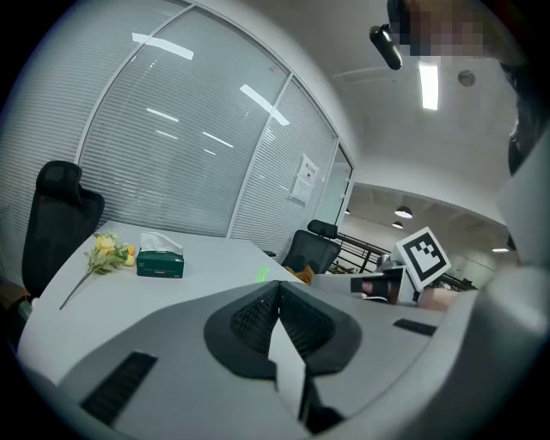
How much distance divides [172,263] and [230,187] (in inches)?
25.62

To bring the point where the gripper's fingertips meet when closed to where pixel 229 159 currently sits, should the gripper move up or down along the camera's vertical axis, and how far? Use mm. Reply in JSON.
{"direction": "up", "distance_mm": 463}

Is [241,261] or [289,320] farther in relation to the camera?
[241,261]

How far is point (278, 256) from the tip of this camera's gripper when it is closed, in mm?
1362

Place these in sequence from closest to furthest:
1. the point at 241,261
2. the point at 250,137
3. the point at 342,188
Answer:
the point at 241,261 < the point at 250,137 < the point at 342,188

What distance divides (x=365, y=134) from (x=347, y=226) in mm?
4328

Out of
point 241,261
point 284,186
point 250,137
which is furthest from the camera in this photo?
point 284,186

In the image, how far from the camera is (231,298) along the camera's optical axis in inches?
2.92

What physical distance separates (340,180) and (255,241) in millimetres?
1796

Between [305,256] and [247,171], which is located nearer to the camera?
[247,171]

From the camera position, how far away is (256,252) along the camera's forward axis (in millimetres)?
889

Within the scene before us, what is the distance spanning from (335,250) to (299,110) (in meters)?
1.435

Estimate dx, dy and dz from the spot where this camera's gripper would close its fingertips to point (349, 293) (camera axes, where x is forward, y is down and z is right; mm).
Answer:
(31, 43, 87)

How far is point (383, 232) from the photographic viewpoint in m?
4.480

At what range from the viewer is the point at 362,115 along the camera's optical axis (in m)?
1.876

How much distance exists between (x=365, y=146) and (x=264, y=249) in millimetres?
2925

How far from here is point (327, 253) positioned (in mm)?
1195

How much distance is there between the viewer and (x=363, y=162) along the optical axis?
86.54 inches

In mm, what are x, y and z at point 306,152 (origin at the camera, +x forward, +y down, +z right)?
(1267, -707, 322)

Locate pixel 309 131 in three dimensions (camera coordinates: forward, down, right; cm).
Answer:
(121.6, -95.0, 36.4)

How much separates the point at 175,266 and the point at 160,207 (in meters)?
0.494

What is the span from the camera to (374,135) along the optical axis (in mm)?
2136

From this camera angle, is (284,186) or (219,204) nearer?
(219,204)

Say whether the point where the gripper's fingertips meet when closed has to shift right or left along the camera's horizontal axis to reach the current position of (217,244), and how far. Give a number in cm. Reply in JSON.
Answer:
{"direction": "left", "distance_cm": 37.8}

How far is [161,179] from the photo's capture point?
585 millimetres

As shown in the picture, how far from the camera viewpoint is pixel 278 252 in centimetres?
141.3

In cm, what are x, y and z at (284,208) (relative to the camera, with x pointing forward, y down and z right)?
(127.9, -10.8, 8.0)
